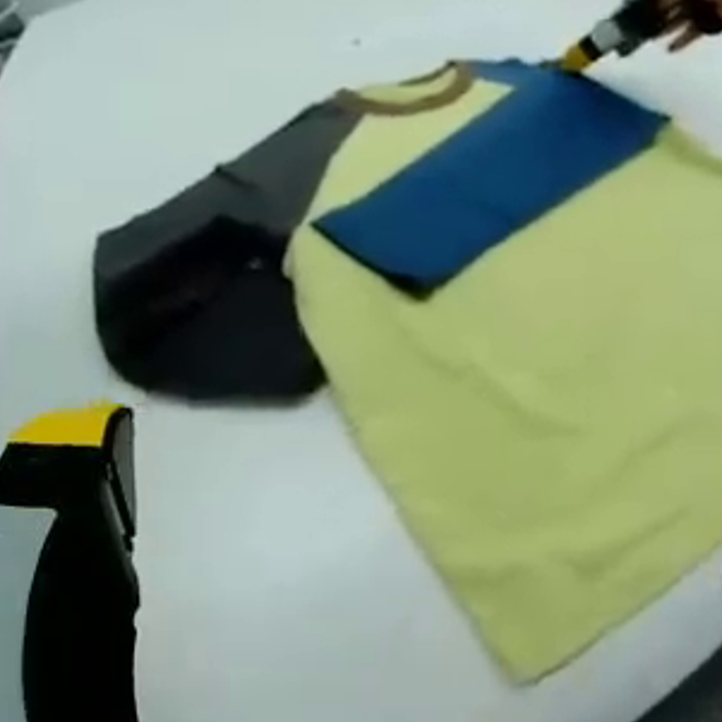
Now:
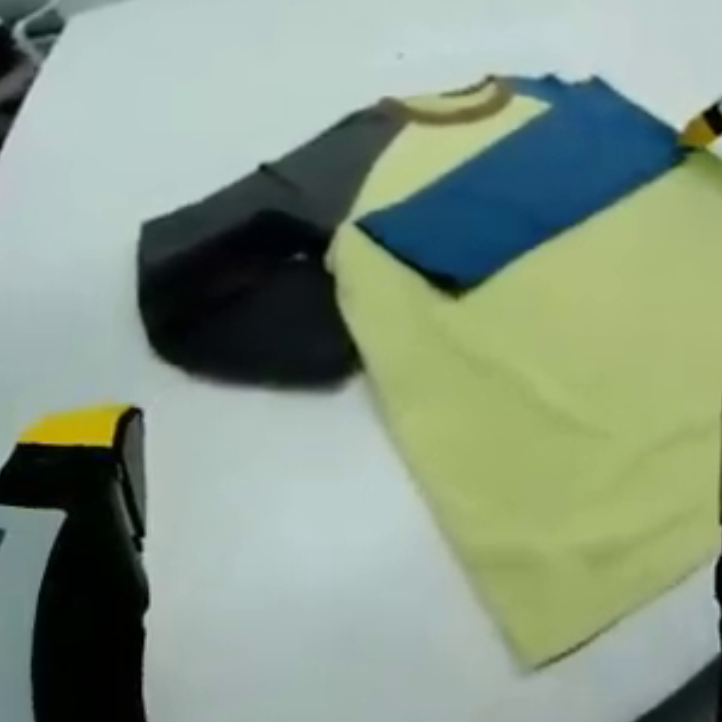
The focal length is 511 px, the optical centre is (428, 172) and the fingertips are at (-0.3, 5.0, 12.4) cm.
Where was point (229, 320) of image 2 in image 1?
[190, 334]
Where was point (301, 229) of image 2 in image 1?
[256, 234]
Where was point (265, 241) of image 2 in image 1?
[220, 248]
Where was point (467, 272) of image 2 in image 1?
[430, 272]
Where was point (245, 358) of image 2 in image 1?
[206, 374]
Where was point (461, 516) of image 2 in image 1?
[439, 529]
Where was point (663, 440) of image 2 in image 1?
[650, 440]
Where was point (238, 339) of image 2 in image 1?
[199, 354]
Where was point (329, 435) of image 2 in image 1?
[296, 449]
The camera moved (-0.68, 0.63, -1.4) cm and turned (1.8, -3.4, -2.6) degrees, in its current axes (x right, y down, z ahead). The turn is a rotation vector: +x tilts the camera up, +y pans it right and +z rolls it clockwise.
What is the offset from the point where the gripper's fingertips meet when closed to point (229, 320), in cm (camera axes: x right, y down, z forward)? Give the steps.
Match in image 1: (190, 334)
Lens distortion: too large to triangulate
Depth ≈ 26.4 cm
Right of the camera ≈ -11.2 cm
Down from the camera ≈ 8.3 cm
From the fingertips = (right, down, depth) − fingertips = (-11.2, 8.3, 26.4) − (-0.3, 5.0, 12.4) = (-10.9, 3.3, 14.0) cm
Is that point where the fingertips would close? no
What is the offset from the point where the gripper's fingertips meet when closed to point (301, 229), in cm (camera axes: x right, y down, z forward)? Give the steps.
Match in image 1: (256, 234)
Lens distortion: too large to triangulate
Depth ≈ 32.1 cm
Right of the camera ≈ -8.2 cm
Down from the camera ≈ 3.7 cm
From the fingertips = (right, down, depth) − fingertips = (-8.2, 3.7, 32.1) − (-0.3, 5.0, 12.4) = (-7.9, -1.3, 19.7) cm
Is that point where the fingertips would close? no
